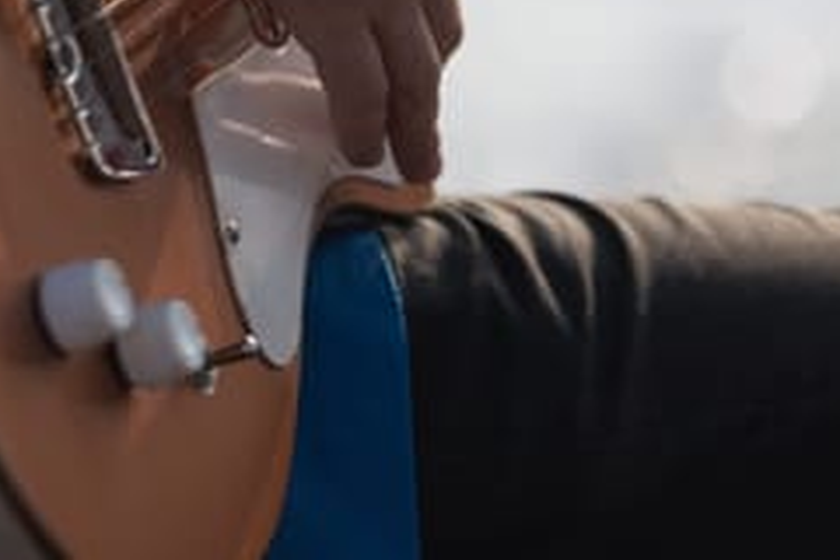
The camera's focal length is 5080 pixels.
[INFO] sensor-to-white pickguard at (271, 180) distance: 1.68 meters
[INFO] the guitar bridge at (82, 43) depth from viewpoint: 1.57 meters
